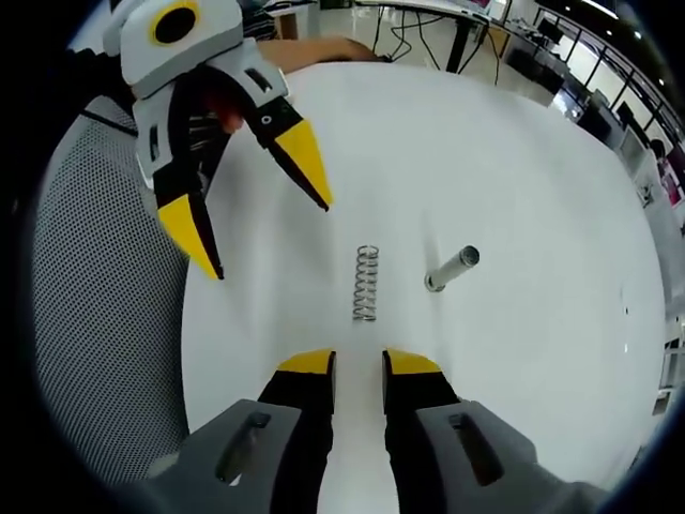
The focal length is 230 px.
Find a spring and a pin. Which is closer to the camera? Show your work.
Spring: at (366, 281), depth ≈ 16.2 cm
Pin: at (452, 269), depth ≈ 12.4 cm
Compare the depths: 12.4 < 16.2
Answer: pin
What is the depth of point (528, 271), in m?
0.165
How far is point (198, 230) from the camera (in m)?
0.097
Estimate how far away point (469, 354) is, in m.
0.141
